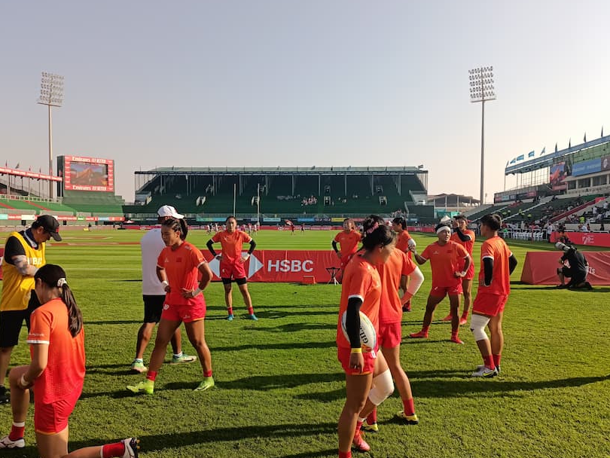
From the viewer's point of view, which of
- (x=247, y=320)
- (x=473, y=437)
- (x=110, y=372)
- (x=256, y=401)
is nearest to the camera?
(x=473, y=437)

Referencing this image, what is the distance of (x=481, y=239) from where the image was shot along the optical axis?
141 ft

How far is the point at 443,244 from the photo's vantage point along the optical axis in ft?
25.4

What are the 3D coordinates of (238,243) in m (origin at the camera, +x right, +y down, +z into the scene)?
(-1.50, 0.34, 9.37)

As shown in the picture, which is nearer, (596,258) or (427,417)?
(427,417)

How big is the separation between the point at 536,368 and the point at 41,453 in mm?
6277

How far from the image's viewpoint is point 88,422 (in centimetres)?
435

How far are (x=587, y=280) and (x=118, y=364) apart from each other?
49.9ft

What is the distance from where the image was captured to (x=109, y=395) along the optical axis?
511 centimetres

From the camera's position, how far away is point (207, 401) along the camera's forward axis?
16.3 feet

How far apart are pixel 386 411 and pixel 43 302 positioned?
369 cm

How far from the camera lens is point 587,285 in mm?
13713

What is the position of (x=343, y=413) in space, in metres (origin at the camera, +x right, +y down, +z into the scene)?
(0.32, 1.52, 3.40)

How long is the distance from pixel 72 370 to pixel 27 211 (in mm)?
82835

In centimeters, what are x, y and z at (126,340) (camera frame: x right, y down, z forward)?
(-327, 204, 756)

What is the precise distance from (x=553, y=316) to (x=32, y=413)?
10.1 m

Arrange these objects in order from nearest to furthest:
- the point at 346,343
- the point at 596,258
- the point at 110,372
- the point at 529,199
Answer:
the point at 346,343
the point at 110,372
the point at 596,258
the point at 529,199

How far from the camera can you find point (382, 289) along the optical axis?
383 centimetres

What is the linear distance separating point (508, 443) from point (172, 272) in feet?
13.4

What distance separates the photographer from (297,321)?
359 inches

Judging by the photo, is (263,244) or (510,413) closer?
(510,413)

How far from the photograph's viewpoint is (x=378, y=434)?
4241mm
